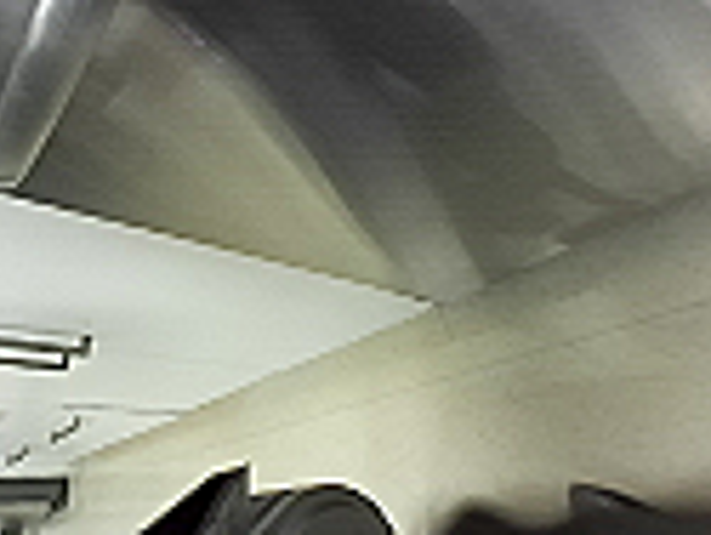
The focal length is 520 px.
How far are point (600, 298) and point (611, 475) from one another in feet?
0.81

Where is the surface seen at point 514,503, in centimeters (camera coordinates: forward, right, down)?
(81.3, 24.7, 36.8)

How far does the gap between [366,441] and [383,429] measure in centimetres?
5.4

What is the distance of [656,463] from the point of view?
2.300ft

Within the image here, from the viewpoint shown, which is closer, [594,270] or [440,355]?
[594,270]

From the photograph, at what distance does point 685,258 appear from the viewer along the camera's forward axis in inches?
28.45

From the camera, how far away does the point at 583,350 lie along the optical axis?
790 mm

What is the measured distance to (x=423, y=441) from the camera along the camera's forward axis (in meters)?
0.96

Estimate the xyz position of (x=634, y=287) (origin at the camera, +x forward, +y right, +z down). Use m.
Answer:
(0.759, 0.399, 0.029)

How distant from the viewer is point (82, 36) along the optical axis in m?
0.25

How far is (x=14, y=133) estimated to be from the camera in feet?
1.00

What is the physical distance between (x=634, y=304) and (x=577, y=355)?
0.361ft

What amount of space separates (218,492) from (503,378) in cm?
76.3

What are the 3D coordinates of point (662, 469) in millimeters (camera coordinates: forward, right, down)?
(695, 402, 266)

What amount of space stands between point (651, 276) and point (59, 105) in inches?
29.59

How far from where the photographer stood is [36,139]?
0.32 meters

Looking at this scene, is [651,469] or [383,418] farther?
[383,418]

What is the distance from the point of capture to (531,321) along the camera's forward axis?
854mm

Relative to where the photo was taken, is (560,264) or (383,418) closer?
(560,264)

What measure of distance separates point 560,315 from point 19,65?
2.538ft

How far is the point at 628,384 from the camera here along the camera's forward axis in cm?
74.2
